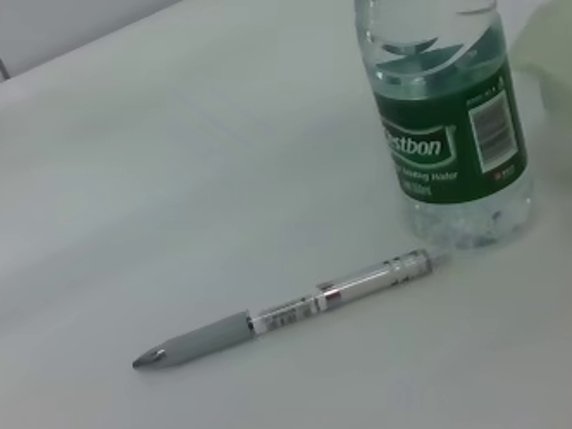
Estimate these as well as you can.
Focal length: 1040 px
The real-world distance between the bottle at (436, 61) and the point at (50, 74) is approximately 18.5 in.
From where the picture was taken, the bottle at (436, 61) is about 16.3 in away.
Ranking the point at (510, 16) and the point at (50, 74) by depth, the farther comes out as the point at (50, 74).
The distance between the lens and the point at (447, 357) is 16.4 in.
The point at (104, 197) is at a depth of 24.2 in.
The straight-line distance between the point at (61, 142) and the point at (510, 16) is 12.1 in.
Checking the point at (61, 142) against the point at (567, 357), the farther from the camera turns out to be the point at (61, 142).
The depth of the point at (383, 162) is 21.9 in.
